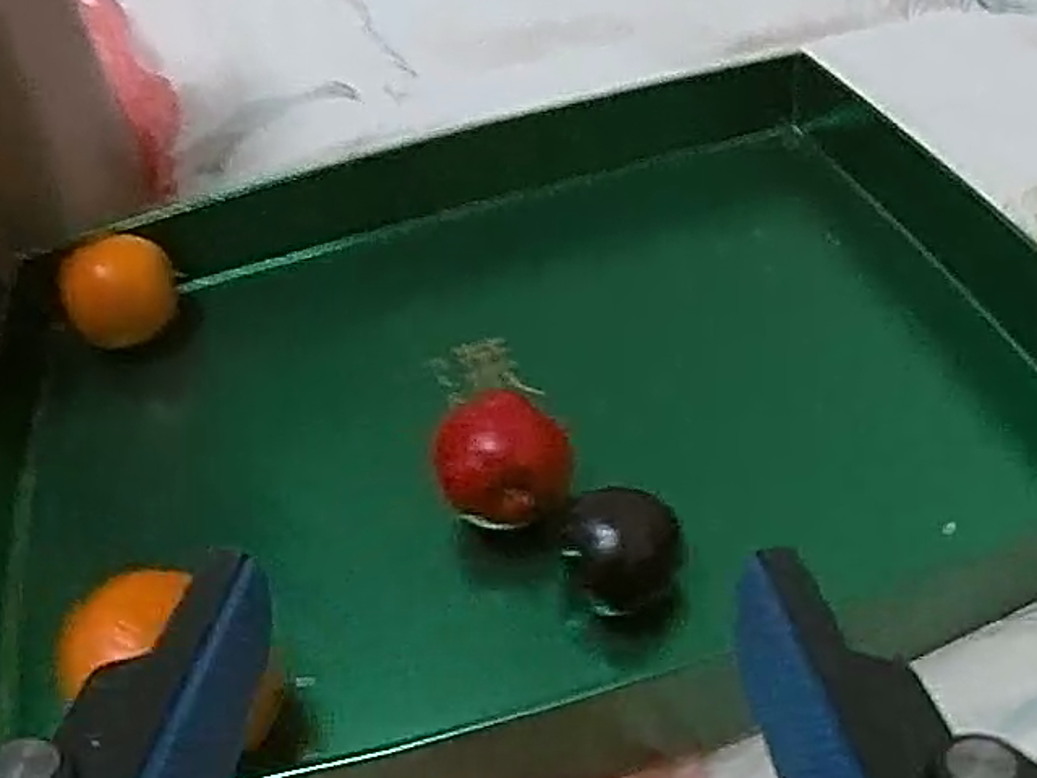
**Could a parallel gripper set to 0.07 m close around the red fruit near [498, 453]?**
yes

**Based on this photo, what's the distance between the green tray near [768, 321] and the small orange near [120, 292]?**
As the crow flies, the green tray near [768, 321] to the small orange near [120, 292] is 0.201 m.

